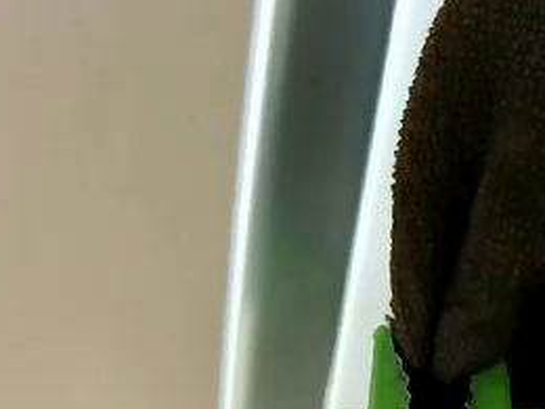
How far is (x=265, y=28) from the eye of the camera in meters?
0.14

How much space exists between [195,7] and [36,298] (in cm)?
13.9

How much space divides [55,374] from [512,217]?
0.22 m

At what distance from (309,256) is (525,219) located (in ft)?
0.21

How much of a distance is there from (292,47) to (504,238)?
0.182 feet

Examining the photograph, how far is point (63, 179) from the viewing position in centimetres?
23.9

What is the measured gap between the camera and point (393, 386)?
0.12 m

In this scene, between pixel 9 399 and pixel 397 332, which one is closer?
pixel 397 332

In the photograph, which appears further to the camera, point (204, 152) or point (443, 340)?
point (204, 152)

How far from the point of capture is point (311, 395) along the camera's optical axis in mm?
191

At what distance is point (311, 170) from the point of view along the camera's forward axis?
15.9cm

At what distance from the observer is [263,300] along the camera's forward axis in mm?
169

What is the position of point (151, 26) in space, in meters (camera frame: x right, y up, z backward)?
(-0.032, 0.046, -0.196)

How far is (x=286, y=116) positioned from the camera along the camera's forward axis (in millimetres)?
150

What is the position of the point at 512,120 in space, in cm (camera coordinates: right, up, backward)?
(3.7, 1.3, -11.4)

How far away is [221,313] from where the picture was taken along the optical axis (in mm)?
212

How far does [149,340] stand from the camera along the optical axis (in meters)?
0.24

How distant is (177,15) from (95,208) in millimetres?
72

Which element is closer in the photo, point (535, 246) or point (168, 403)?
point (535, 246)

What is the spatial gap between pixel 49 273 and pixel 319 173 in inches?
5.47

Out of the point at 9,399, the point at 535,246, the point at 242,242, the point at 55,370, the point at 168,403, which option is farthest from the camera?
the point at 9,399

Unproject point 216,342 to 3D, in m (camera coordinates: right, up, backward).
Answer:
(-0.017, -0.040, -0.217)

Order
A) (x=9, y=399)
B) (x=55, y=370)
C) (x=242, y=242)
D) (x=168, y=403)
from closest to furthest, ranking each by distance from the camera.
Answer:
(x=242, y=242), (x=168, y=403), (x=55, y=370), (x=9, y=399)
